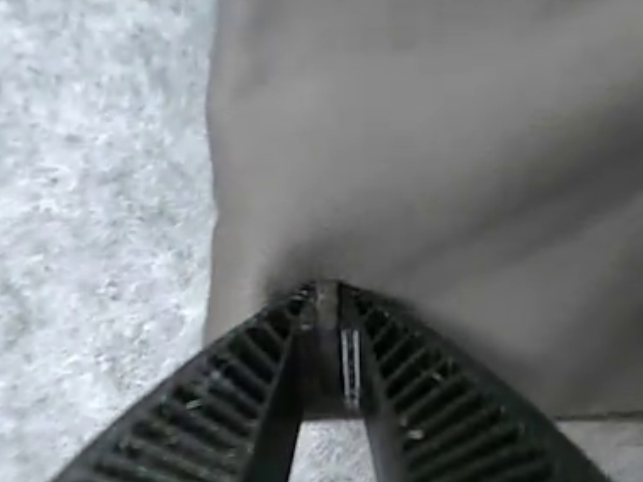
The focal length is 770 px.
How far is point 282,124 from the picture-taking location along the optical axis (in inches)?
5.09

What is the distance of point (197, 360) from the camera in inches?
4.41

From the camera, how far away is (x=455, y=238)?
0.445 feet

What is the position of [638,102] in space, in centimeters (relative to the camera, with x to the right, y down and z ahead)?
(5.2, -2.3, 12.3)

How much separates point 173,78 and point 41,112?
0.080 ft

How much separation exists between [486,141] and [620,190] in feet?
0.087

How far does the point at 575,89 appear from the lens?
0.122m

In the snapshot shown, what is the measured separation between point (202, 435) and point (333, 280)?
4.8cm

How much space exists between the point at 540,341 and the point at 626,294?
18mm

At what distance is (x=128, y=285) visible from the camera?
0.153 meters

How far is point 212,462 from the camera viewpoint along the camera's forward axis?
93 mm

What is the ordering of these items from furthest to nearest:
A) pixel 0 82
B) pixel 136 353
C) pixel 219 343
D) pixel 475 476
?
pixel 136 353 > pixel 0 82 > pixel 219 343 > pixel 475 476

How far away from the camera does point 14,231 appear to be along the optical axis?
5.84 inches

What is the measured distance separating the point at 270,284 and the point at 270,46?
4.2cm

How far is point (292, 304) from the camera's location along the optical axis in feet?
0.426

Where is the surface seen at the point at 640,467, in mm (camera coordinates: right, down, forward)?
(67, 48, 164)

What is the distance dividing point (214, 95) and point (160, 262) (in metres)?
0.036

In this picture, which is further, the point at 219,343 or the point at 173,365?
the point at 173,365

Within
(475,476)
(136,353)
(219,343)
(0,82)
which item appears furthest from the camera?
(136,353)

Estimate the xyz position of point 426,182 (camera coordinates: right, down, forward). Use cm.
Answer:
(1.8, -1.0, 13.0)

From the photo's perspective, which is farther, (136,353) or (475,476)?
(136,353)

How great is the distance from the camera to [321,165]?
0.130 metres

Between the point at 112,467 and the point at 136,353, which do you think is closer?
the point at 112,467
